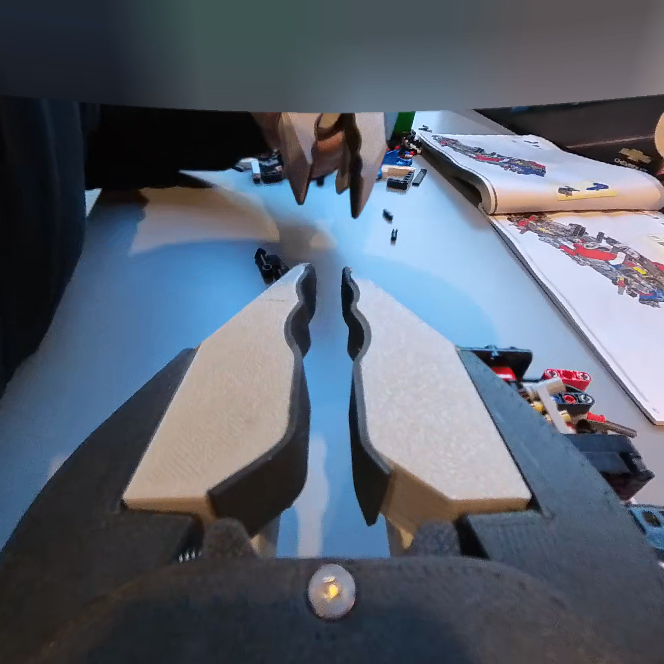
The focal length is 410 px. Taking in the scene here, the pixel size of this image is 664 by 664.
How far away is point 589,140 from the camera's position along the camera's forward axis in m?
0.56

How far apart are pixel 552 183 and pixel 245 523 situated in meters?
0.46

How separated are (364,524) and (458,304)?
0.18 meters

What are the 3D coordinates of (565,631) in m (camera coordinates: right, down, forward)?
(0.027, 0.034, 0.049)

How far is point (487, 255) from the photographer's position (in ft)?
1.16

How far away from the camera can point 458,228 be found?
1.276 ft

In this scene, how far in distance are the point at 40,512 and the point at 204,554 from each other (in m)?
0.03

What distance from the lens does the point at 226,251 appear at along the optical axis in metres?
0.34

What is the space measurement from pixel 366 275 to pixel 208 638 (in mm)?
288

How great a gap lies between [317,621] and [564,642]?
0.091ft

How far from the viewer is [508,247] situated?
0.37m

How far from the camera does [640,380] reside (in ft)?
0.81

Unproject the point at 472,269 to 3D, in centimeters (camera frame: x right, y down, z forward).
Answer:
(11.6, -5.3, 33.5)

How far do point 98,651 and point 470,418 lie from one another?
6.5 cm

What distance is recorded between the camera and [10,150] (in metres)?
0.21

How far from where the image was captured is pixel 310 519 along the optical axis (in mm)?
181

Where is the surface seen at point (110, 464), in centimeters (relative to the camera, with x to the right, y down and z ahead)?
(-3.7, 2.2, 7.0)

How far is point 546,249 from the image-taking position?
1.156 feet
